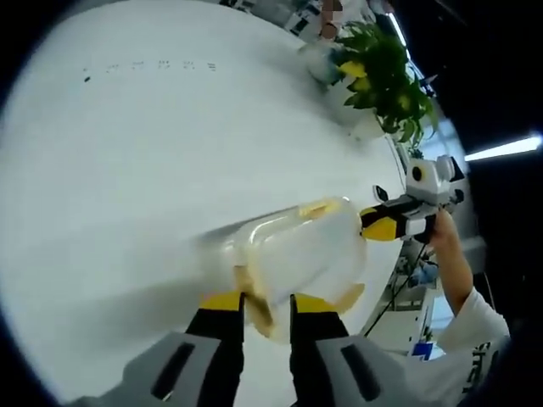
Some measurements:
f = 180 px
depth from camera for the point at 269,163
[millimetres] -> 248 mm.
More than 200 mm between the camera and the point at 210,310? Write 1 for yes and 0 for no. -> 0
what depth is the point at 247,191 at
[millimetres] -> 215 mm.
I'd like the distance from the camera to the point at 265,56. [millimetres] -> 333 mm.
